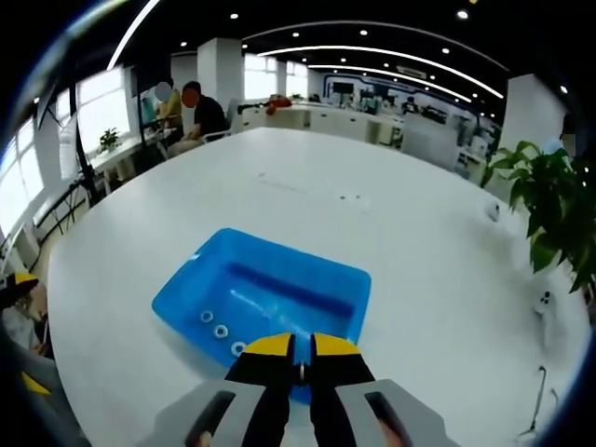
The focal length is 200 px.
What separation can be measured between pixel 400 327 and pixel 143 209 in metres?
0.515

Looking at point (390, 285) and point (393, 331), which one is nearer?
point (393, 331)

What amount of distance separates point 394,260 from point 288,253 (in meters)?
0.159

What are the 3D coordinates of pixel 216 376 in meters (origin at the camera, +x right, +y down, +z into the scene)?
(-0.077, 0.126, 0.135)

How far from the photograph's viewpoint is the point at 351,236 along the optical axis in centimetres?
28.9

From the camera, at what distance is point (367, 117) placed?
1.980 m

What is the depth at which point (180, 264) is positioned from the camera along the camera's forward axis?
0.760ft

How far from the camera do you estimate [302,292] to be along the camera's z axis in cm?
20.5

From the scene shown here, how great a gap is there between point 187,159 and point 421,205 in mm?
727

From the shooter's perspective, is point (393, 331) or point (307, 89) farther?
point (307, 89)

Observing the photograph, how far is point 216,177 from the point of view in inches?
17.32

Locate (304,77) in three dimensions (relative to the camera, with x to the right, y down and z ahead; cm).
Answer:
(11.2, -514.6, 475.8)

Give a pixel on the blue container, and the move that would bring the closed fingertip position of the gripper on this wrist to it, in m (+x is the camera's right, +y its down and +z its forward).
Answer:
(290, 298), offset (-0.015, 0.003, 0.078)

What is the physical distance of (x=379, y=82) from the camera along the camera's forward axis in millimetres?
3638

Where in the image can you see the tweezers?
(300, 373)

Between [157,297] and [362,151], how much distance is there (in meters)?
0.728

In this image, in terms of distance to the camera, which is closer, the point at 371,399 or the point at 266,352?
the point at 371,399

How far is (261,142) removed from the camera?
0.698m

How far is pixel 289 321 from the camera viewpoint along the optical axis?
184mm
